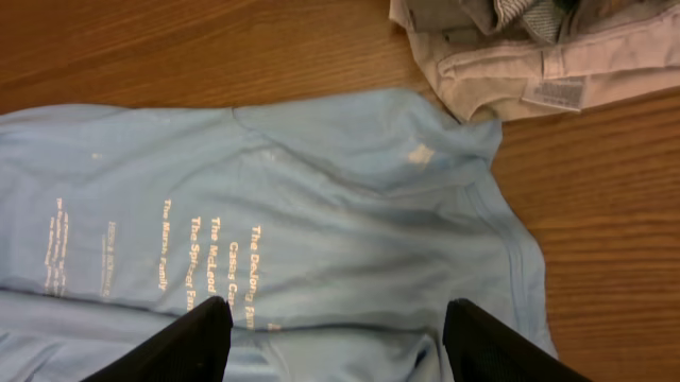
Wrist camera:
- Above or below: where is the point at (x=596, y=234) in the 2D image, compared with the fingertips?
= above
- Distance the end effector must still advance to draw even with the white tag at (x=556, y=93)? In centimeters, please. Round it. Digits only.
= 16
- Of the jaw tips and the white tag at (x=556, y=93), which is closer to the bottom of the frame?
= the jaw tips
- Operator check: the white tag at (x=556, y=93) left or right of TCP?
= right
